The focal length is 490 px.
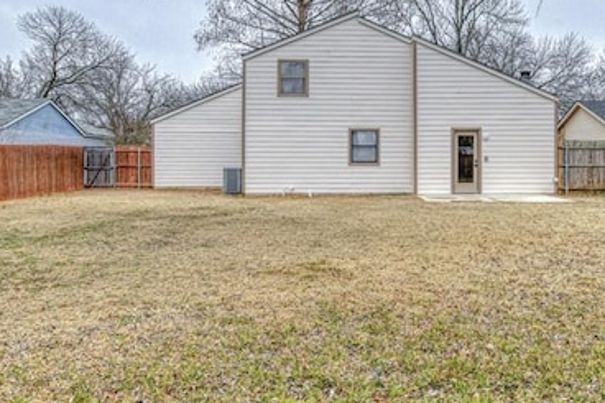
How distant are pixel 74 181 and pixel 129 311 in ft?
54.5

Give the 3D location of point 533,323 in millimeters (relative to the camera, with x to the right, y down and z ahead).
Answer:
(1728, 899, 3595)

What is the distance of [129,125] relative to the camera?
3175cm

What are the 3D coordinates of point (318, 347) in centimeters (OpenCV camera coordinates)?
(12, 94, 330)

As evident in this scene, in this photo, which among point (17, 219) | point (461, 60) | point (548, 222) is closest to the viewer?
point (548, 222)

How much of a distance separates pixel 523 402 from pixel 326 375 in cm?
106

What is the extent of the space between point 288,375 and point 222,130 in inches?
624

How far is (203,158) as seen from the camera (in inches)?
721

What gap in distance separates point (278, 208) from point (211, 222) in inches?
102

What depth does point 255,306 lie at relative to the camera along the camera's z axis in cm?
423

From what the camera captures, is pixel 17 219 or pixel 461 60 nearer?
pixel 17 219

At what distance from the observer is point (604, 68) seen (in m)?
27.9

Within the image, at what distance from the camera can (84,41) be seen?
1170 inches

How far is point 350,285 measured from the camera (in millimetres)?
4791

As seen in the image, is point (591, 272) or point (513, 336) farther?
point (591, 272)

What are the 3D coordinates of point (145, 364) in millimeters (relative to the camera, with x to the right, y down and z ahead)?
(-927, 960, 3164)

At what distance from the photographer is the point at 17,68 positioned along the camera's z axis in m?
30.8

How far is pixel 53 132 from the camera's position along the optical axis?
25564 mm

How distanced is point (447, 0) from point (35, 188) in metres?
19.2

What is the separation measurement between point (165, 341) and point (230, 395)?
976mm

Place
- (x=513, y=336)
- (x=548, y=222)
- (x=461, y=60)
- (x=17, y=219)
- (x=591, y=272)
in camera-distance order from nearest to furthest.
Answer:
(x=513, y=336)
(x=591, y=272)
(x=548, y=222)
(x=17, y=219)
(x=461, y=60)

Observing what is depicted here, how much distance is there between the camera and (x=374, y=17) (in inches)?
794

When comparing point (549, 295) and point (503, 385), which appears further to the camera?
point (549, 295)
